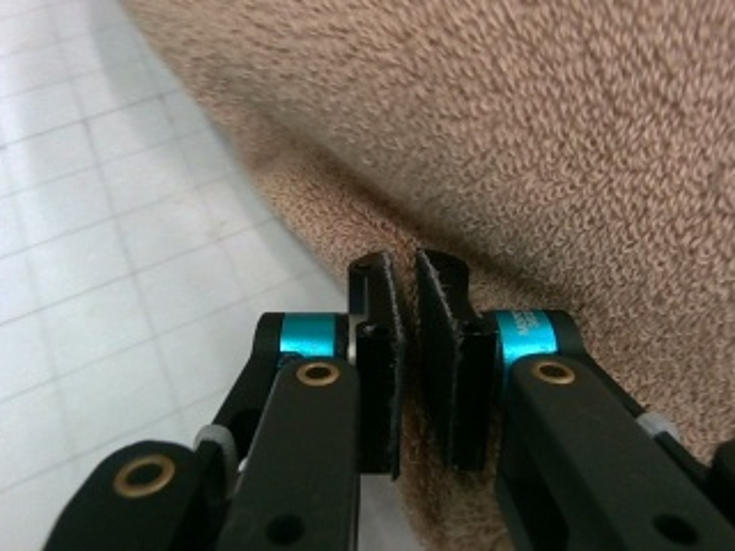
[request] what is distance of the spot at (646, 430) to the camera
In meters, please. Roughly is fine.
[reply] roughly 0.07 metres
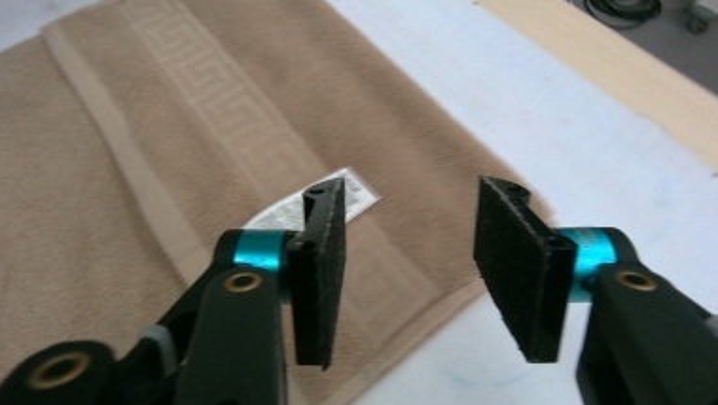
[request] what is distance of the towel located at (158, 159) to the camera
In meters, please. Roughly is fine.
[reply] roughly 0.26 metres
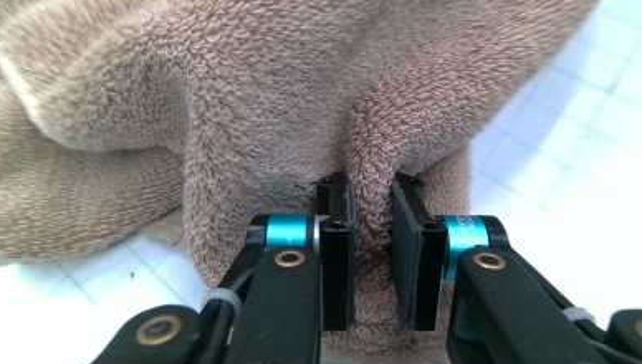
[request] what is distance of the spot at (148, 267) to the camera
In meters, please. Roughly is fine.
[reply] roughly 0.13 metres
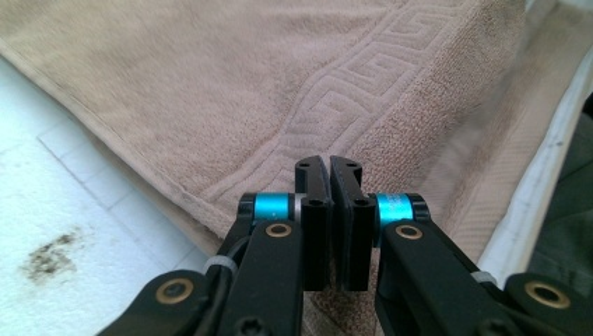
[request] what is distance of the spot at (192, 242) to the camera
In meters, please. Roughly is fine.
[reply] roughly 0.14 metres
